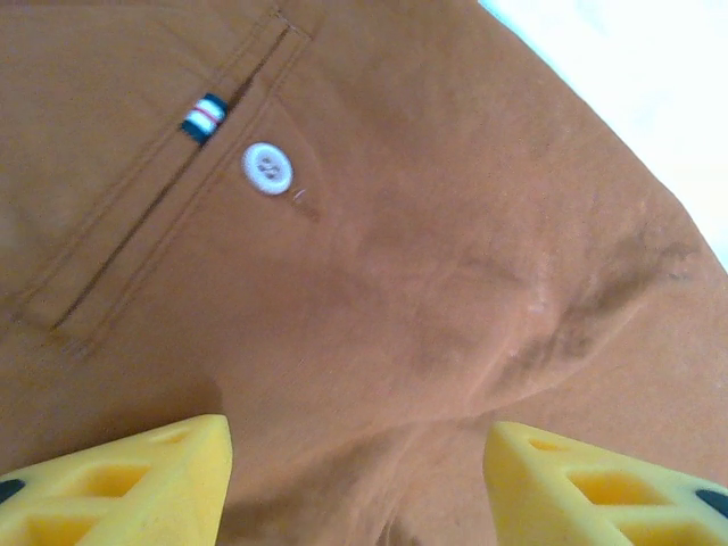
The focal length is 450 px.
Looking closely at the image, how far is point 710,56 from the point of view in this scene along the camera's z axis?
25.9 centimetres

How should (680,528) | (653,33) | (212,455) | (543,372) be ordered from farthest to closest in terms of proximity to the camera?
(653,33)
(543,372)
(212,455)
(680,528)

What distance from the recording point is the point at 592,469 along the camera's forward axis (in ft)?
0.232

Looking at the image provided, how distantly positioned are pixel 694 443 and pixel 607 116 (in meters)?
0.174

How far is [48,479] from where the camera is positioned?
6.5 cm

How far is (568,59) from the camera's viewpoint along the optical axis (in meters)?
0.226

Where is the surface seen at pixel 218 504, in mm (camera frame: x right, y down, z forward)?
(-27, 45, 88)

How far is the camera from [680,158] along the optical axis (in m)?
0.258

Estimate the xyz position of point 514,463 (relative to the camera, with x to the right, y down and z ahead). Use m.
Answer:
(0.028, 0.033, 0.078)

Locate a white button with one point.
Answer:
(269, 168)

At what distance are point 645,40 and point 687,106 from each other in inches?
1.88

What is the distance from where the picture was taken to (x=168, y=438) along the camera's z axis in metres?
0.080

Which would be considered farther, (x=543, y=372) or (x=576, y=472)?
(x=543, y=372)

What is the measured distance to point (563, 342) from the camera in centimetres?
18.5

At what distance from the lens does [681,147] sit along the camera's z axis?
0.258 metres

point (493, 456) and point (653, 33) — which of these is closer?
point (493, 456)

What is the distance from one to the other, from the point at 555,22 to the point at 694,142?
0.118m
